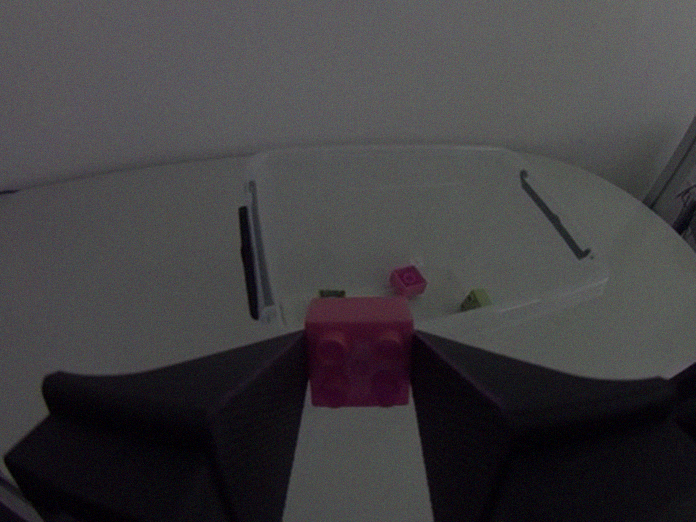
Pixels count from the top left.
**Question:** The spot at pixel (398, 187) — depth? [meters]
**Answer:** 0.351 meters

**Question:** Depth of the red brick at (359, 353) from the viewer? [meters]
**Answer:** 0.102 meters

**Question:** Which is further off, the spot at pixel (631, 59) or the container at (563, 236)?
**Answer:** the spot at pixel (631, 59)

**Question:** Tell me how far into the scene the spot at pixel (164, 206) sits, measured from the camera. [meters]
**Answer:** 0.480 meters

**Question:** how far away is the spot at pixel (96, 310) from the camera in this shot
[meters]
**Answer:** 0.356 meters

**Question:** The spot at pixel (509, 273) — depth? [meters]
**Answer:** 0.381 meters

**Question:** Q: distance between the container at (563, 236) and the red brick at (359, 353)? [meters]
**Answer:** 0.292 meters

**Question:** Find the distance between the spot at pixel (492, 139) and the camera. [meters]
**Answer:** 0.713 meters

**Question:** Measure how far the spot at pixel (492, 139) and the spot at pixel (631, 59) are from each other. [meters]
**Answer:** 0.479 meters

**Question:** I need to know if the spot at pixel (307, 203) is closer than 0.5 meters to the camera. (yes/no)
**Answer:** yes

